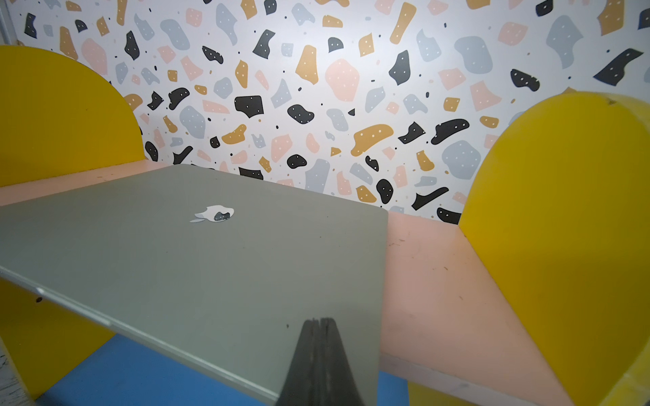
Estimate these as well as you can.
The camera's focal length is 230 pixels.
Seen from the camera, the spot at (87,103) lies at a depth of 11.4 inches.
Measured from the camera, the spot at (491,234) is 7.9 inches away.
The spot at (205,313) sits 4.6 inches from the camera.
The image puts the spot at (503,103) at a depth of 12.2 inches.
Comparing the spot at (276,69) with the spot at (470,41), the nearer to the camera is the spot at (470,41).
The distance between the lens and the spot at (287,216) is 9.0 inches.
